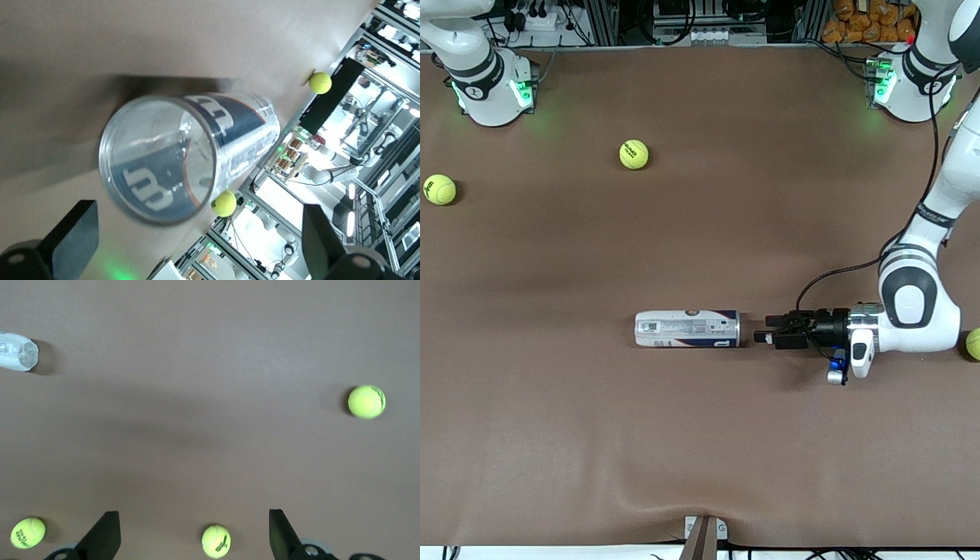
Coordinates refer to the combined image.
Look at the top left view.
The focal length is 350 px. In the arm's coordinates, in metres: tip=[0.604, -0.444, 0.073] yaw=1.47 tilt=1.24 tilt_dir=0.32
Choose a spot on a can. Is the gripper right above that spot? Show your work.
Can: pixel (168, 158)
Spot straight below the gripper: (85, 120)
Gap right in the picture ≈ 0.019 m
Gap up in the picture ≈ -0.069 m
Picture right, in the arm's axes = (cos(yaw), sin(yaw)) = (cos(1.47), sin(1.47)) = (0.101, 0.995)
Picture up, in the arm's axes = (-sin(yaw), cos(yaw)) = (-0.995, 0.101)
Move = gap right × picture right + gap up × picture up = 0.019 × (0.101, 0.995) + (-0.069) × (-0.995, 0.101) = (0.071, 0.012) m
Target = tip + move = (0.604, -0.444) + (0.071, 0.012) = (0.675, -0.432) m
Distance to move = √(0.071² + 0.012²) = 0.072 m
Lined up (within 0.02 m)? 0.072 ≥ 0.02, so no
